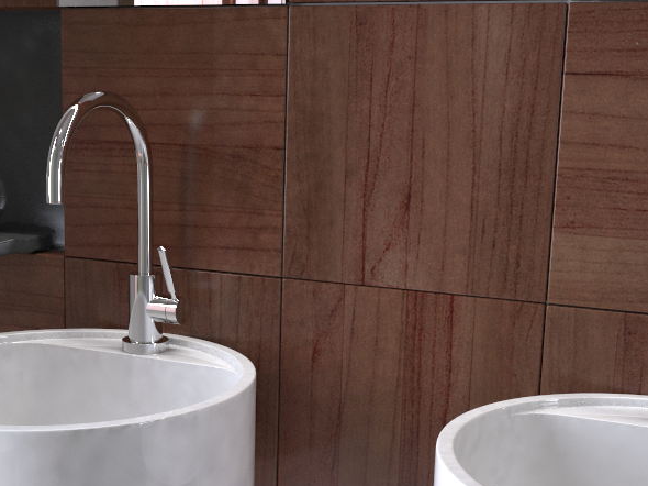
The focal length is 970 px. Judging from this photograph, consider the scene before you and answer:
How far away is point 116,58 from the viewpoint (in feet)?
4.02

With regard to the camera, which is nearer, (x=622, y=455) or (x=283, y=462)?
(x=622, y=455)

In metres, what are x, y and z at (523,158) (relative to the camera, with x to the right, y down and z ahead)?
(0.21, -0.09, 1.05)

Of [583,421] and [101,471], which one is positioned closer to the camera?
[101,471]

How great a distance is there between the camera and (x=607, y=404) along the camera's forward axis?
3.32 ft

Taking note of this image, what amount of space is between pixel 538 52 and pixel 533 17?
37 mm

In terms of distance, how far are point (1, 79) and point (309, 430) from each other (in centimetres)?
70

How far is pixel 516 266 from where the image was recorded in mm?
1065

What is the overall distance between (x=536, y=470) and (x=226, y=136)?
1.73 feet

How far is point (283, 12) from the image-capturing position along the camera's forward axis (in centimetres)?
114

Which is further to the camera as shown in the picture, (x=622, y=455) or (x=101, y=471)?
(x=622, y=455)

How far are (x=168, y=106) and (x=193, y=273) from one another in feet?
0.68

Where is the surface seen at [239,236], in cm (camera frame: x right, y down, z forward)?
(-10, -1, 119)

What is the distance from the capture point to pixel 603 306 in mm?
1034

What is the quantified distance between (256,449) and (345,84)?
462mm

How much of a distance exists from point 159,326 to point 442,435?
45cm

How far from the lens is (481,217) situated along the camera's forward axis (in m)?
1.07

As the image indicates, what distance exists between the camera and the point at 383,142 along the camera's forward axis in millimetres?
1106

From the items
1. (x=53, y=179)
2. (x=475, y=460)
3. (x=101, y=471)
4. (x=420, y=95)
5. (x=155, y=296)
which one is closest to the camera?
(x=101, y=471)

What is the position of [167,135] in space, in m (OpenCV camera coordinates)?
(-0.19, -0.13, 1.21)

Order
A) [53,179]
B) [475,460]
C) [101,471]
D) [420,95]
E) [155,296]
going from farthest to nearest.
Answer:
[155,296]
[420,95]
[53,179]
[475,460]
[101,471]

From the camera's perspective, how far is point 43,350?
3.99 feet

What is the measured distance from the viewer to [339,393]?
1.16 metres
